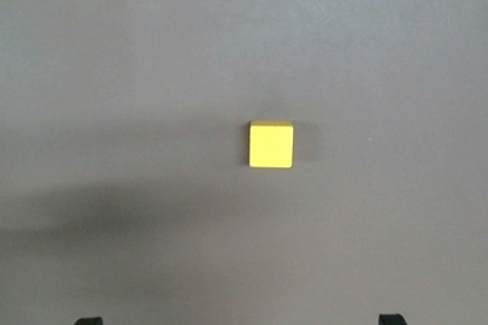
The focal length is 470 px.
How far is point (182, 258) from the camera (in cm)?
61.9
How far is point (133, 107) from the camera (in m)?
0.58
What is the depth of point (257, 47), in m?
0.56
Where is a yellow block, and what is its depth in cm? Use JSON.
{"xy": [271, 137], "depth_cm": 54.2}
